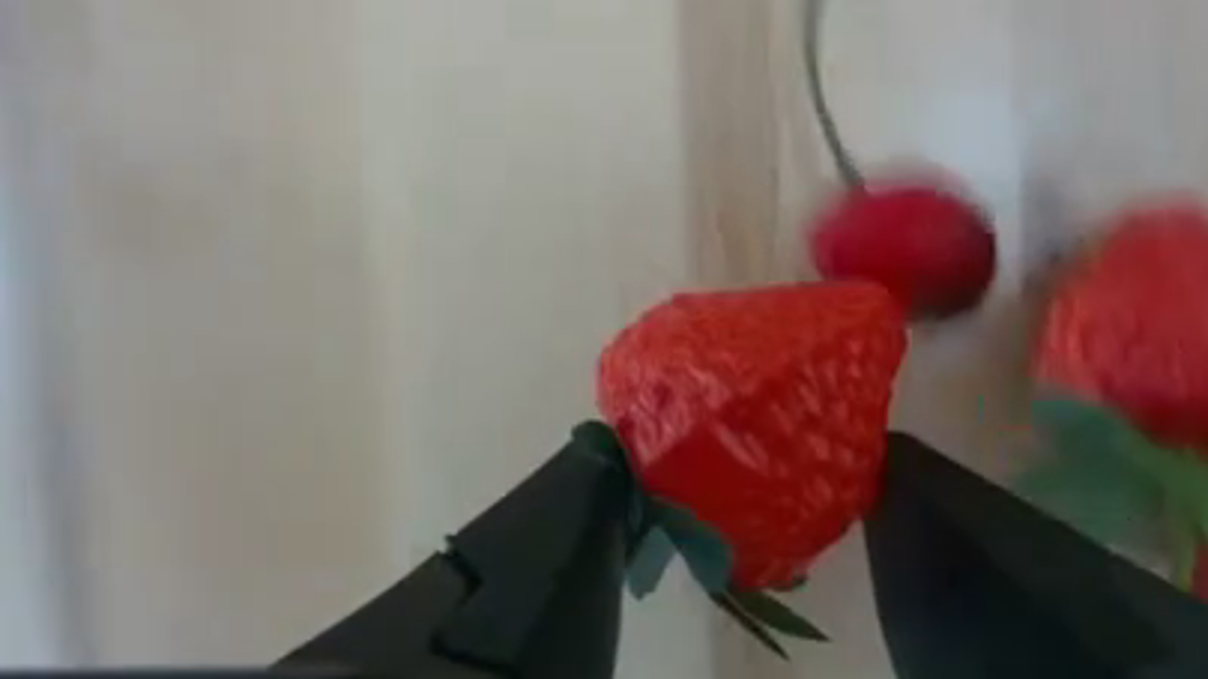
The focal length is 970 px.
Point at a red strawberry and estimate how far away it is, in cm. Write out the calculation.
Pixel: (746, 381)
Edge pixels: (665, 498), (883, 293)
Size in the image = √((883 - 665)² + (498 - 293)²) = 299 px
Physical size ≈ 3.2 cm
Distance from the camera = focal length · physical size / size in the image = 970 · 3.2 / 299 = 10.4 cm
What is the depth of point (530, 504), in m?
0.08
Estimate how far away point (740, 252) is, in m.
0.14
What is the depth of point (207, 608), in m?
0.14
